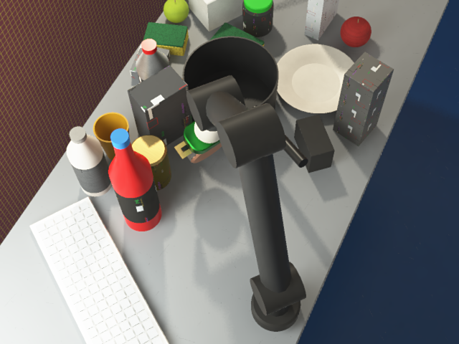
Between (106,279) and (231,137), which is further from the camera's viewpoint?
(106,279)

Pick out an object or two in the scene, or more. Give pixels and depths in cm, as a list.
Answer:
- box (314, 142): 139.3 cm
- keyboard (95, 278): 131.7 cm

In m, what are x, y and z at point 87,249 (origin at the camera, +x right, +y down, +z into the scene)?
(-0.279, 0.152, 1.346)

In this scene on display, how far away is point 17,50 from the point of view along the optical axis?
172.1cm

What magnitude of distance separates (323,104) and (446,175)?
35.54 inches

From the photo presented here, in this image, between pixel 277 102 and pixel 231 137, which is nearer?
pixel 231 137

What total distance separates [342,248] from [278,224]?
3.638 feet

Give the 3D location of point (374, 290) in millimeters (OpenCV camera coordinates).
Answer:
(433, 355, 2060)

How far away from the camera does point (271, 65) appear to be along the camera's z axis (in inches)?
57.75

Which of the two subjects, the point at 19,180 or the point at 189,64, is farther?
the point at 19,180

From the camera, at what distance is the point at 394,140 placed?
2.314 meters

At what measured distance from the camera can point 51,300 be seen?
1.315 meters

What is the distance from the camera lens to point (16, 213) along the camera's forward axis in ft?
6.674

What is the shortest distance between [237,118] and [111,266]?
0.524m

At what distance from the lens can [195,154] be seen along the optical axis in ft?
4.326

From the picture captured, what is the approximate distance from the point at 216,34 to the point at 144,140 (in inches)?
14.53

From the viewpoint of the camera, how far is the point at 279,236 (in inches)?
42.56

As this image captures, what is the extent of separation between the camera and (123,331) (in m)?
1.266
